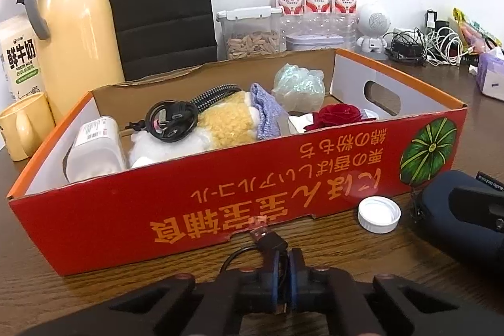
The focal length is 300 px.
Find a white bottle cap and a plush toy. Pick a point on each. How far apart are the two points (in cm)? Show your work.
White bottle cap: pixel (379, 214), depth ≈ 19.5 cm
Plush toy: pixel (223, 126), depth ≈ 21.2 cm
Difference in the image plane ≈ 12.7 cm
Depth difference = 21.2 - 19.5 = 1.7 cm
Straight-line distance = √(difference in the image plane² + depth difference²) = √(12.7² + 1.7²) = 12.8 cm
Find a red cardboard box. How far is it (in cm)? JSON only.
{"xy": [223, 203], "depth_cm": 16.7}
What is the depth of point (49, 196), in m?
0.124
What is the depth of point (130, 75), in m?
0.479
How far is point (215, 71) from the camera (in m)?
0.335
